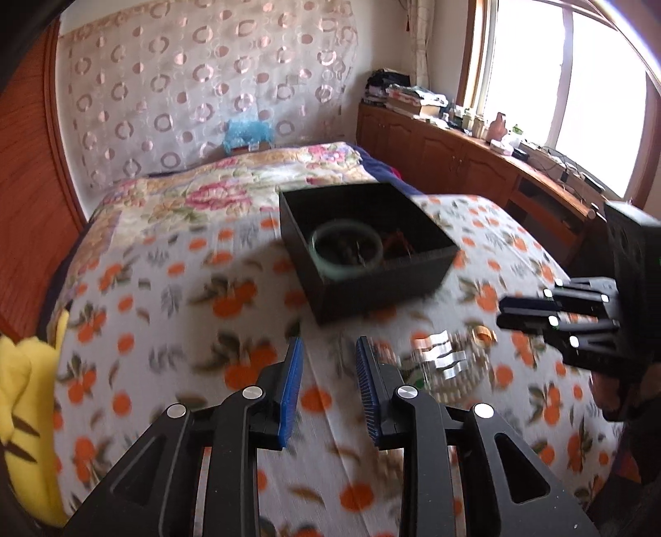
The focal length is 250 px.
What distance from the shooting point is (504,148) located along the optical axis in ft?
3.259

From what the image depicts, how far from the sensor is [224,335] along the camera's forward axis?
0.616 ft

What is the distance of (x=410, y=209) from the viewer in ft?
0.810

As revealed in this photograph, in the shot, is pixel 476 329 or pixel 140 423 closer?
pixel 140 423

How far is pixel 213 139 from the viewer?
5.117ft

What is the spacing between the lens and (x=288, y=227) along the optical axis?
22.4cm

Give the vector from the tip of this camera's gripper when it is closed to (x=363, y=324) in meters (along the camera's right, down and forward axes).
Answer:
(0.027, 0.001, 0.076)

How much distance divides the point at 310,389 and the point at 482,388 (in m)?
0.140

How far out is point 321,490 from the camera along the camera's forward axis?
11.8cm

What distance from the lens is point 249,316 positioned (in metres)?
0.203

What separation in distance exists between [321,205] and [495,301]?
0.216 meters

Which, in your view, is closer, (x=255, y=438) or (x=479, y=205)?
(x=255, y=438)

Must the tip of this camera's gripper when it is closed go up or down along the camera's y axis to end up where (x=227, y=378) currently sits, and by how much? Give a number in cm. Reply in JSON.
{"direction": "down", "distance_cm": 3.5}

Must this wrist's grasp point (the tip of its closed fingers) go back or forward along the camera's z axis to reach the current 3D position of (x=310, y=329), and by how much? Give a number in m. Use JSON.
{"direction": "forward", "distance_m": 0.069}

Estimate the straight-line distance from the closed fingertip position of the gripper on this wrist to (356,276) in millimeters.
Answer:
55

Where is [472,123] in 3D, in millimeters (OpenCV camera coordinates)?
(960, -1063, 1272)

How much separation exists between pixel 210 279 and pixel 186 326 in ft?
0.179

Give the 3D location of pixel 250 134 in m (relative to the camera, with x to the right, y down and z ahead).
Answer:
(-0.600, -1.102, 1.608)

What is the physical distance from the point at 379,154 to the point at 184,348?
207.7 cm

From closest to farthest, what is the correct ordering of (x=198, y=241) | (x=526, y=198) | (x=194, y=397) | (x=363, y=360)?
1. (x=363, y=360)
2. (x=194, y=397)
3. (x=198, y=241)
4. (x=526, y=198)

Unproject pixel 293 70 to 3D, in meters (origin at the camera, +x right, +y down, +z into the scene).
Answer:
(-0.280, -1.589, 1.408)

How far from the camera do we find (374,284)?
0.181 m

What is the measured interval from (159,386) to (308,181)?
1012 millimetres

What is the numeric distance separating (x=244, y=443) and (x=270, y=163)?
1.292m

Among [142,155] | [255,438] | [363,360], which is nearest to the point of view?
[255,438]

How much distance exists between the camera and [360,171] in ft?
3.774

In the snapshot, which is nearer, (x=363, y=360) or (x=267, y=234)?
(x=363, y=360)
